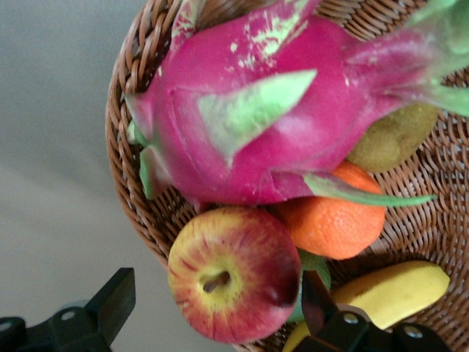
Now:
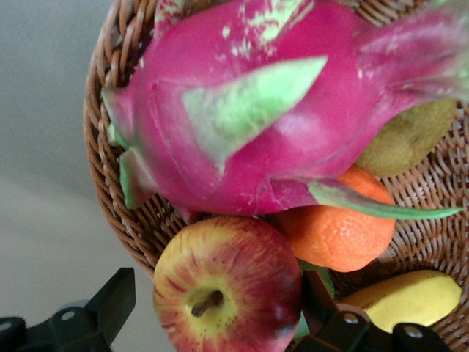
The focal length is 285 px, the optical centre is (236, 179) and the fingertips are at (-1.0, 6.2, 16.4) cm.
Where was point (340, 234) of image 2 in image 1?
[334, 223]
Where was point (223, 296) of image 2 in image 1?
[230, 276]
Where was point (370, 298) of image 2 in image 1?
[364, 285]
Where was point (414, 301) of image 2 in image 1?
[404, 287]
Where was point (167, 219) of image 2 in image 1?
[177, 211]
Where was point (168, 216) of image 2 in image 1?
[178, 209]
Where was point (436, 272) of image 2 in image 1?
[426, 262]
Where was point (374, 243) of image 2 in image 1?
[365, 232]
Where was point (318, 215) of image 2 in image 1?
[314, 206]
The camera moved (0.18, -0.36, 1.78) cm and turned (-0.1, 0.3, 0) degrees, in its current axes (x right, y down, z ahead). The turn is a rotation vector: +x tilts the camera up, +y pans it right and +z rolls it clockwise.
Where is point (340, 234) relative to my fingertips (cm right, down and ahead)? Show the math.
Match in image 1: (334, 223)
Lens distortion: small
With the camera's turn undone = (334, 223) rotated by (0.1, -0.3, 0) degrees = (332, 222)
Disparity in y = 222 - 234 = -12 px
Pixels from centre = 222 - 179 = 43 px
Depth = (focal length · move down - pixels from centre · move ahead) / disparity = (285 · (-0.36) - 43 · 1.78) / (-12) = (-102.6 - 76.54) / (-12) = -179.14 / (-12) = 14.9 cm
Right of the camera = (x - centre x) · depth / focal length = (340 - 236) · 14.9 / 285 = 5.4 cm
Down from the camera = (y - centre y) · depth / focal length = (234 - 179) · 14.9 / 285 = 2.9 cm
From the fingertips = (right, down, depth) - fingertips = (5.4, 2.9, 14.9) - (-1.0, 6.2, 16.4) = (6.4, -3.3, -1.5) cm
Between the fingers? no
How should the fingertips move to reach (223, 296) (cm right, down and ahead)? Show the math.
Match in image 1: (230, 276)
Lens distortion: small
With the camera's turn undone = (230, 276) rotated by (0.1, -0.3, 0) degrees = (229, 275)
Disparity in y = 275 - 296 = -21 px
Pixels from centre = 275 - 179 = 96 px
Depth = (focal length · move down - pixels from centre · move ahead) / disparity = (285 · (-0.36) - 96 · 1.78) / (-21) = (-102.6 - 170.88) / (-21) = -273.48 / (-21) = 13.0 cm
Right of the camera = (x - centre x) · depth / focal length = (223 - 236) · 13.0 / 285 = -0.6 cm
Down from the camera = (y - centre y) · depth / focal length = (296 - 179) · 13.0 / 285 = 5.3 cm
From the fingertips = (right, down, depth) - fingertips = (-0.6, 5.3, 13.0) - (-1.0, 6.2, 16.4) = (0.4, -0.9, -3.4) cm
Between the fingers? maybe
